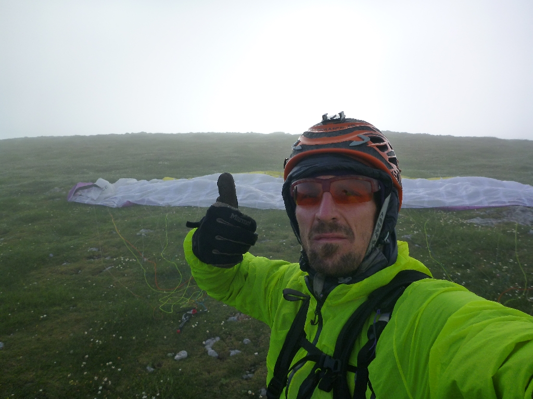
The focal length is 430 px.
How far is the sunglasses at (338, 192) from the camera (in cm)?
69.0
